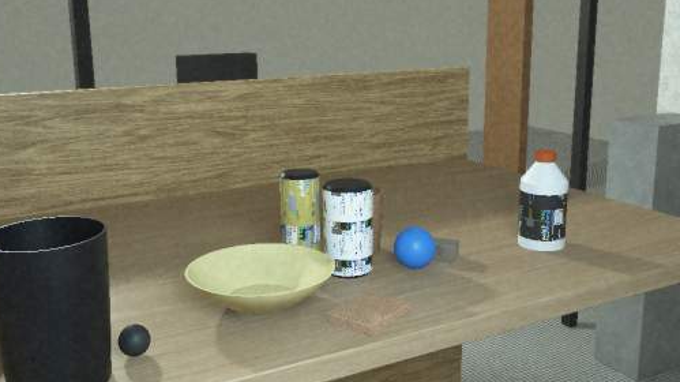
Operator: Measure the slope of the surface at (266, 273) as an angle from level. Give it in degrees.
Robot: 37°.
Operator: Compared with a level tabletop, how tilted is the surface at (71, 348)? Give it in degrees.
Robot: 87°.
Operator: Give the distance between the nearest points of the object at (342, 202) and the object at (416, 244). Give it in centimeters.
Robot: 3.0 centimeters.
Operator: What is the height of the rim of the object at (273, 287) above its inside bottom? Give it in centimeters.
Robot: 3.9 centimeters.
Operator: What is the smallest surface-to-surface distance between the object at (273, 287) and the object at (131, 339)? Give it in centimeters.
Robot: 7.5 centimeters.
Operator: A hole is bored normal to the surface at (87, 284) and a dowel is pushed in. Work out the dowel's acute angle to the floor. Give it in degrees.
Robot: 2°.
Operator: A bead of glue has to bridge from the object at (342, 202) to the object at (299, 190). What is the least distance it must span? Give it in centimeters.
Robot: 0.7 centimeters.
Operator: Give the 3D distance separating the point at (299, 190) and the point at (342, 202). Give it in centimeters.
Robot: 6.3 centimeters.
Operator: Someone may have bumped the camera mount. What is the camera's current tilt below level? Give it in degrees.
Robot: 14°.
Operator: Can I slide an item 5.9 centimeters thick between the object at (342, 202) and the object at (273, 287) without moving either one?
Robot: No.
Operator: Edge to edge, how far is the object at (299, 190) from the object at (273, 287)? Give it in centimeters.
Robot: 1.5 centimeters.
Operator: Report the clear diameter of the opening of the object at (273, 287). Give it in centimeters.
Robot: 17.2 centimeters.
